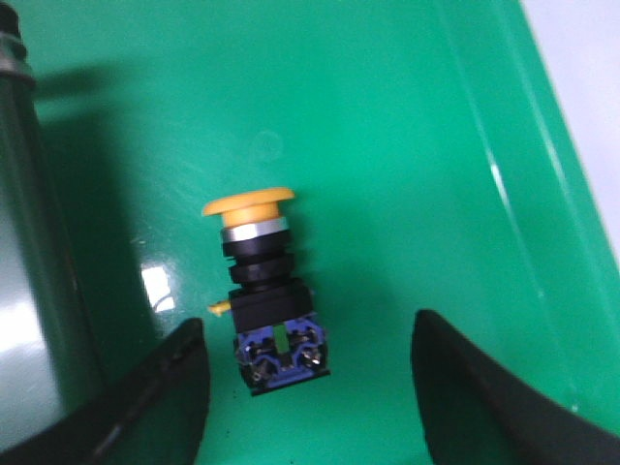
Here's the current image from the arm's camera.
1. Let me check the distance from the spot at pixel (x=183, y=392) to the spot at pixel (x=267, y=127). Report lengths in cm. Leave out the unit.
16.1
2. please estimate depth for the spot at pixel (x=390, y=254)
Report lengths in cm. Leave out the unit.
23.1
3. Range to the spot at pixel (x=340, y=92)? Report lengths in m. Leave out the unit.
0.237
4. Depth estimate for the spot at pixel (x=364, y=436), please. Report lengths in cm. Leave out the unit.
21.5
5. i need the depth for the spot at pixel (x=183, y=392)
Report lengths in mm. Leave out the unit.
85
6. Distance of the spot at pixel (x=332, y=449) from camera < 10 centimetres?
No.
